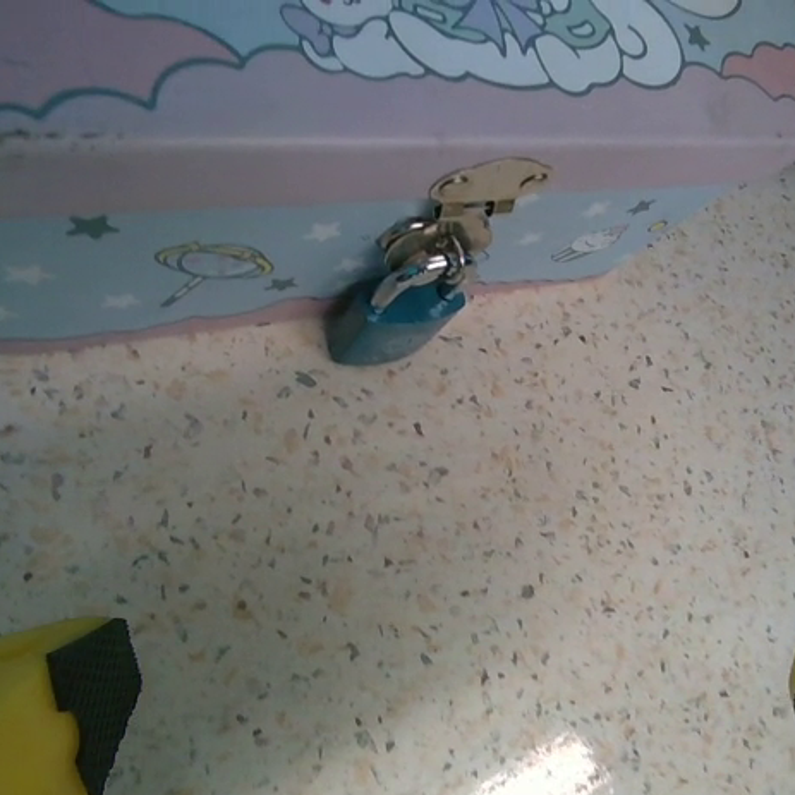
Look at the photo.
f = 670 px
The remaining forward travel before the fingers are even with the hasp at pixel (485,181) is 0.045 m.
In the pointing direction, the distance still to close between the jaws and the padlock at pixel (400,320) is 0.066 m.
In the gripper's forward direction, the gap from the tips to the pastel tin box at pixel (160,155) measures 0.014 m.
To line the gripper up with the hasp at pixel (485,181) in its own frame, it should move 0.004 m to the right and 0.057 m up.
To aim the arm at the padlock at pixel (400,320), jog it 0.013 m to the left and 0.026 m up.
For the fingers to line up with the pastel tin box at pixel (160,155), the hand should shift 0.035 m to the left.
